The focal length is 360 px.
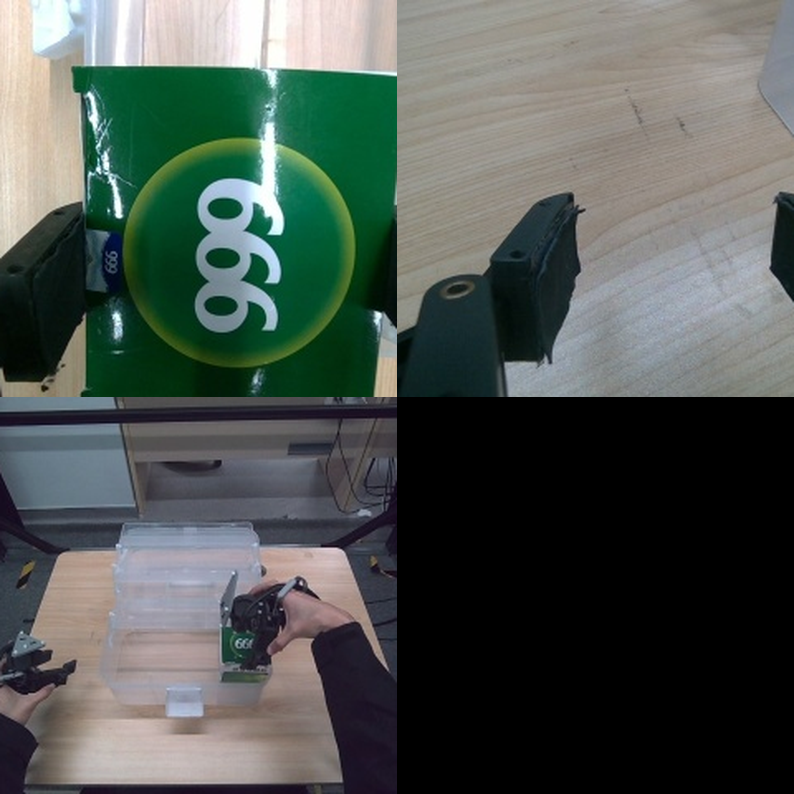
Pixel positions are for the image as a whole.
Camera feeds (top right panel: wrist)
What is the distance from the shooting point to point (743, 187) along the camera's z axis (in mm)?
173

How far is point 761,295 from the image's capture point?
0.146 m

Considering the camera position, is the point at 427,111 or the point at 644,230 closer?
the point at 644,230

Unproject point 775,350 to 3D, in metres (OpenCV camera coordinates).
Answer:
(0.071, 0.060, 0.135)

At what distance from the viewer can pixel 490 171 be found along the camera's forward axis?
0.196 metres

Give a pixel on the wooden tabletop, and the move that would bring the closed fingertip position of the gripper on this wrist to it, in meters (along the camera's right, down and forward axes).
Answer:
(536, 106), offset (-0.057, -0.061, 0.105)

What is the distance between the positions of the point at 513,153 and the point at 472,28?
0.389ft

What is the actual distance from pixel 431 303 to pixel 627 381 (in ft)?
0.315

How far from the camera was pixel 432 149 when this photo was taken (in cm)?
20.8

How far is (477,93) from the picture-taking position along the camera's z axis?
227 mm

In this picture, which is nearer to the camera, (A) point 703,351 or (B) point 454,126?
(A) point 703,351

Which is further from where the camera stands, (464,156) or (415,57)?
(415,57)

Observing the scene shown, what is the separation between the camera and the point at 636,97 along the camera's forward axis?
0.697 feet

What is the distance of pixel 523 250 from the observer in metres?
0.076

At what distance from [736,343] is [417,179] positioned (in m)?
0.174

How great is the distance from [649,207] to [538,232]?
9.9cm

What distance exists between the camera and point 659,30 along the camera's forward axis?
9.50 inches

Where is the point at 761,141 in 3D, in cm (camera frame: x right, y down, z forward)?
(9.0, -3.1, 18.6)
